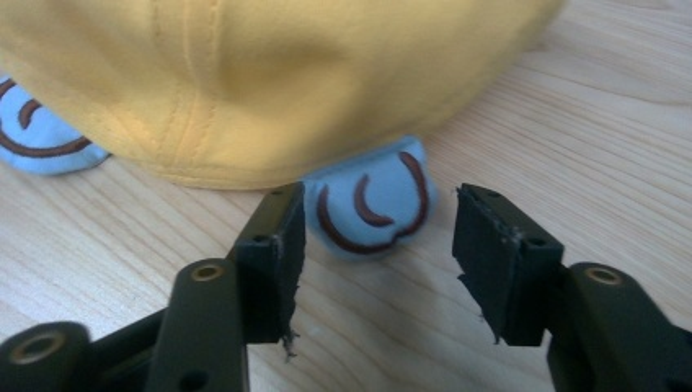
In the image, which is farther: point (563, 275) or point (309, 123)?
point (309, 123)

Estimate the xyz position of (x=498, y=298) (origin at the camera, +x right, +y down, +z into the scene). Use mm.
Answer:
(33, 22, 76)

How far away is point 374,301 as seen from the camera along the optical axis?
0.395 ft

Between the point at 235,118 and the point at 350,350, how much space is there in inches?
3.24

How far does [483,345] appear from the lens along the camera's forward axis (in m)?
0.115

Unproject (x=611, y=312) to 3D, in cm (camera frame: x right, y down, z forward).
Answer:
(4.3, 1.9, 5.7)

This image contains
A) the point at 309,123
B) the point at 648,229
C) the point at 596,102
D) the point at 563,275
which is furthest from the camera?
the point at 596,102

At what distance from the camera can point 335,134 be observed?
0.115m

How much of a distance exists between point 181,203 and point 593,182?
0.527ft

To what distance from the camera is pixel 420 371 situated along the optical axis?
11.2cm

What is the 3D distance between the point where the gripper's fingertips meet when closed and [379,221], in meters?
0.006

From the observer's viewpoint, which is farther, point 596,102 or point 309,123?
point 596,102

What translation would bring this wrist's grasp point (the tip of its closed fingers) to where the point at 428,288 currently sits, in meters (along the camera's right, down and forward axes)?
(0.020, 0.023, 0.010)

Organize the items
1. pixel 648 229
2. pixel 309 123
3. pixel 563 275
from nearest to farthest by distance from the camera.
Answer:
pixel 563 275
pixel 309 123
pixel 648 229

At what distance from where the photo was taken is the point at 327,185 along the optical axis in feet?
0.364

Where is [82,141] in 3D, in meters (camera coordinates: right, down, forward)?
(-0.096, -0.020, 0.129)

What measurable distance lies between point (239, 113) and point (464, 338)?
10.3 centimetres

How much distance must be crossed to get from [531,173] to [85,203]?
0.172 meters

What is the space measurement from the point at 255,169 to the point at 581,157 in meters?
0.130

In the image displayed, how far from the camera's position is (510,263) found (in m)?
0.072

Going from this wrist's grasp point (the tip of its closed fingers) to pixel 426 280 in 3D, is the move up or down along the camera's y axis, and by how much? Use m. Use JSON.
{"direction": "down", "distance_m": 0.021}

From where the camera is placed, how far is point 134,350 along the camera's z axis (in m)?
0.061

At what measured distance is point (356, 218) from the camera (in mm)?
117

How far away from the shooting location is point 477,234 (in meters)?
0.087

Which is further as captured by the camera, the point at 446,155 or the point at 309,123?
the point at 446,155

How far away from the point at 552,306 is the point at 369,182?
0.216ft

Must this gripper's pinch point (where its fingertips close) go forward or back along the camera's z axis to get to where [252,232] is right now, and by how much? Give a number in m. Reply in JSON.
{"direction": "back", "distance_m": 0.039}
